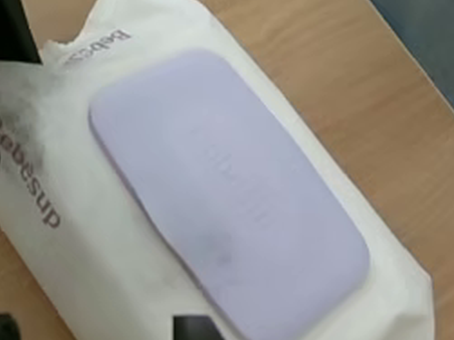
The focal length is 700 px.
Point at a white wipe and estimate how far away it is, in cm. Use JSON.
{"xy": [55, 194], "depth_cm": 25.0}
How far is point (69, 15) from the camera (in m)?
0.360
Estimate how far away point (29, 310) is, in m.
0.292
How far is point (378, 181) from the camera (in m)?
0.373
